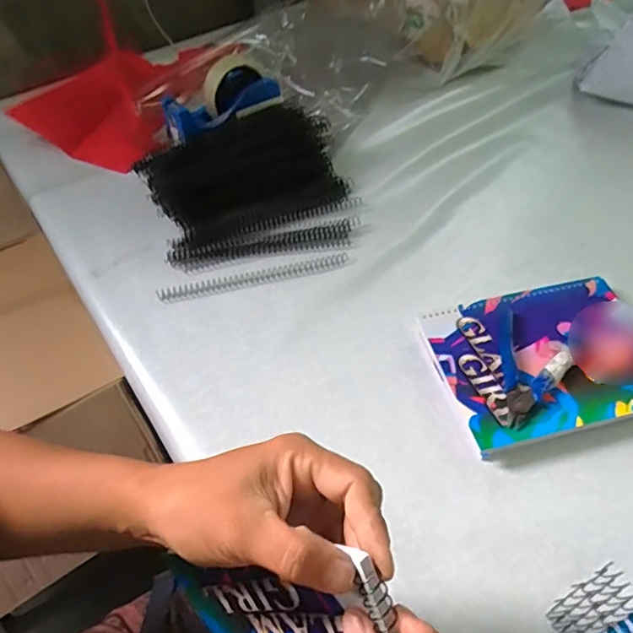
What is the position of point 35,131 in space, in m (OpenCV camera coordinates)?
(-0.399, -0.264, 0.725)

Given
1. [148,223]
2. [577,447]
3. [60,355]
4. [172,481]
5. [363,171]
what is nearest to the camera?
[172,481]

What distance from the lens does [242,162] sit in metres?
0.61

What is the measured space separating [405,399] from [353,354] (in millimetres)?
66

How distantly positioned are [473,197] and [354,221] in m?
0.15

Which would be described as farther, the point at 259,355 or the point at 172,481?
the point at 259,355

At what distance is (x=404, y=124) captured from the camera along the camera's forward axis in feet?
2.44

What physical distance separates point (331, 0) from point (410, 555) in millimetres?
852

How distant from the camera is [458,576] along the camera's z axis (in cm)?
37.1

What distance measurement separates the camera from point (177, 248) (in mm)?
583

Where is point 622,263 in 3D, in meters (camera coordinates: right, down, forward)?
(0.343, -0.059, 0.571)

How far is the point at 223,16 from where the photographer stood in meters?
1.09

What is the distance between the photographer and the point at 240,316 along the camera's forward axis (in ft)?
1.74

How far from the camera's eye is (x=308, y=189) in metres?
0.63

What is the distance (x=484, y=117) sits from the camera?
74.2 centimetres

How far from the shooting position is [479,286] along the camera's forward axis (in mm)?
554

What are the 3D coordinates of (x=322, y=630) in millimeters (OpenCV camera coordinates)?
(3, 156, 253)

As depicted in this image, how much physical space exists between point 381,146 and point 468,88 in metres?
0.20

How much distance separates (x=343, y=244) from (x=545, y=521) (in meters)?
0.34

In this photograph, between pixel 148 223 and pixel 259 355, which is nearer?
pixel 259 355

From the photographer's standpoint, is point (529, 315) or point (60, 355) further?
point (60, 355)

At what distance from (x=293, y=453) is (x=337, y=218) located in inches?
16.05

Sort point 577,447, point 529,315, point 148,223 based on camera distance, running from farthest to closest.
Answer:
point 148,223, point 529,315, point 577,447
